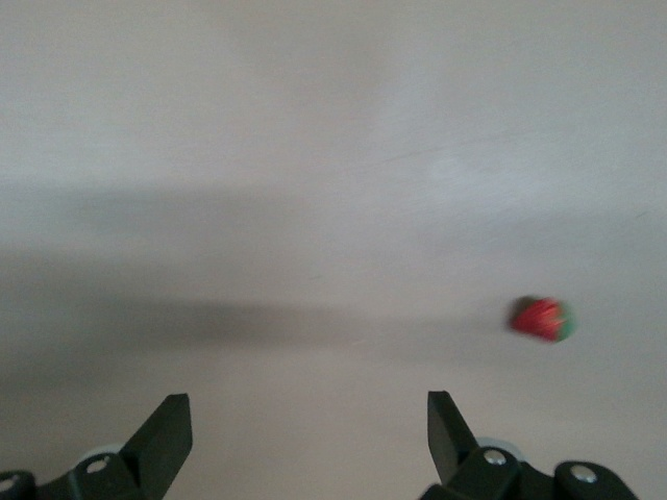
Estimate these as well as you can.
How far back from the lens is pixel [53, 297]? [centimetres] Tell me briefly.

I'd estimate 27.9 centimetres.

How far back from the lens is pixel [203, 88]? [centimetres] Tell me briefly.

I'd estimate 26.5 centimetres.

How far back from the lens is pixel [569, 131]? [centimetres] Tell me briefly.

I'd estimate 28.4 centimetres.

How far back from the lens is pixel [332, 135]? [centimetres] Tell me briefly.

I'd estimate 27.5 centimetres.

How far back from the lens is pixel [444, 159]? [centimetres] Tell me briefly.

I'd estimate 28.2 centimetres.

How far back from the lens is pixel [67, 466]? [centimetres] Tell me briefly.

I'd estimate 29.7 centimetres.

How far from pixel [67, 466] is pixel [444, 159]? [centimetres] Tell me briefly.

About 35.5 centimetres.

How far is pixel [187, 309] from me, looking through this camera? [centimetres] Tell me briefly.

28.7 centimetres.

